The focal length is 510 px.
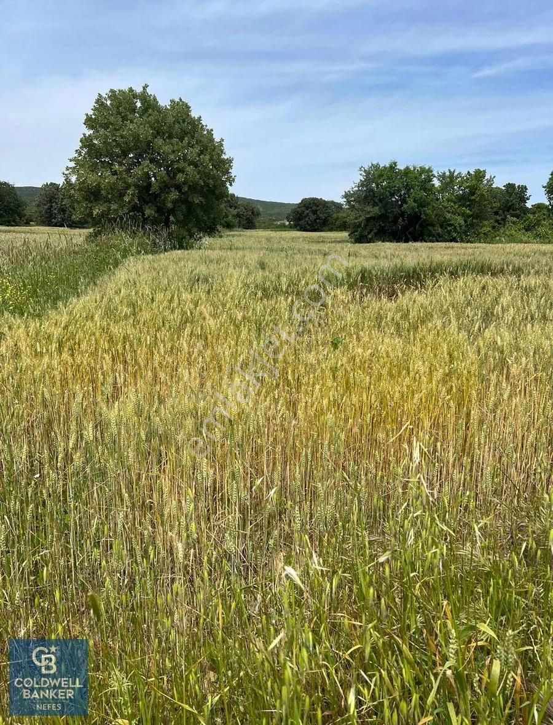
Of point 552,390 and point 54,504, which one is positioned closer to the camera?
point 54,504

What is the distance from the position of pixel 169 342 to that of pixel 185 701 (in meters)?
2.65

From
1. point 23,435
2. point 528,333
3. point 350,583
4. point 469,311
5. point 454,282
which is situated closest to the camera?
point 350,583

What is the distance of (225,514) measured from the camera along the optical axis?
1.92 metres

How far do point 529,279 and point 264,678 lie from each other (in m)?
7.11

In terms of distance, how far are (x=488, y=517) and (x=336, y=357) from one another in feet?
4.69

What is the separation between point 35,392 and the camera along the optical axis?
109 inches

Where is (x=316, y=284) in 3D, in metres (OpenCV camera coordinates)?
(0.53, -1.03, 6.74)

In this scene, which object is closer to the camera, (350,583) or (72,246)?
(350,583)

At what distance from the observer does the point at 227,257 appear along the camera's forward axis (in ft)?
36.0

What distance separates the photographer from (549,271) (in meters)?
8.83

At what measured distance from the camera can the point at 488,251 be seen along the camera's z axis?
1541 centimetres

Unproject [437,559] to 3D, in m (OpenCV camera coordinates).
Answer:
(0.41, 0.50, 1.31)

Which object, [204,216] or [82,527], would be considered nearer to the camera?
[82,527]

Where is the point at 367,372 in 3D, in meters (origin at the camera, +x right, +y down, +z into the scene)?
(0.48, 0.05, 2.73)

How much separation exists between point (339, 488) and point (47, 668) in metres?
1.03

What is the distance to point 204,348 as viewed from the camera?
3.54 metres

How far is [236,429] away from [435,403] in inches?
38.4

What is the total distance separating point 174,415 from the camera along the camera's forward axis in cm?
230

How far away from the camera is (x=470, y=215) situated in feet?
163

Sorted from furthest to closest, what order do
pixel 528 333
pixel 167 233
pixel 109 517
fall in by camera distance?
pixel 167 233 > pixel 528 333 > pixel 109 517

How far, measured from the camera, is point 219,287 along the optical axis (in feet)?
20.5

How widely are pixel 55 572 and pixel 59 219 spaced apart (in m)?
83.8
